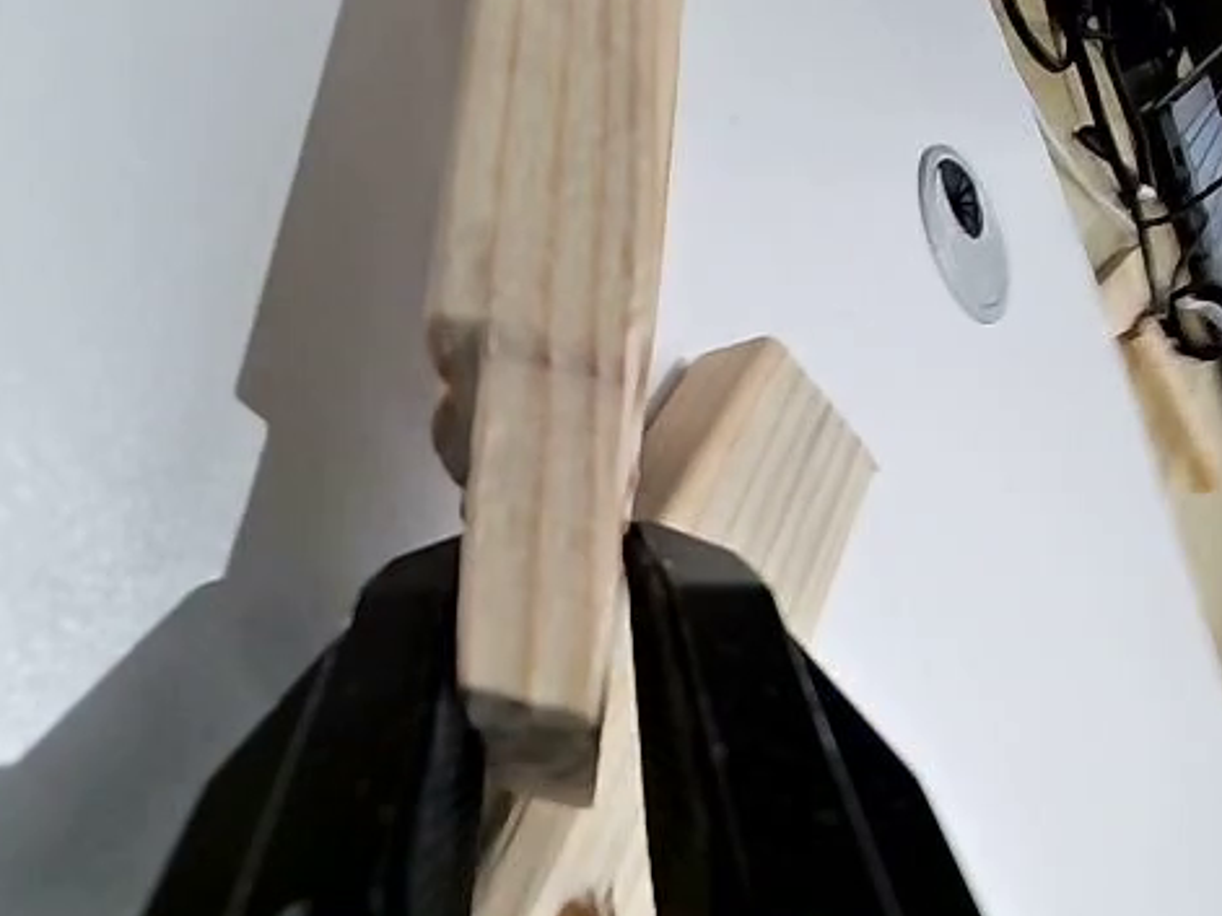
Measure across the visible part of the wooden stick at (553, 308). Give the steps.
True span ≈ 2.4 cm
Opposite edges: (433, 296), (652, 319)
Apparent span = sqrt((652 - 433)^2 + (319 - 296)^2) = 220 px
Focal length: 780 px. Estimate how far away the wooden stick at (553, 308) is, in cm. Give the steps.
Depth = focal length * true span / apparent span = 780 * 2.4 / 220 = 8.5 cm
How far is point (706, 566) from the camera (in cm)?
7.9
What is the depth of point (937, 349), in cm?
22.2
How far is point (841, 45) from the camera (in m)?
0.218
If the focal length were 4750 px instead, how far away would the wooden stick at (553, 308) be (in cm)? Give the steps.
Depth = focal length * true span / apparent span = 4750 * 2.4 / 220 = 51.8 cm
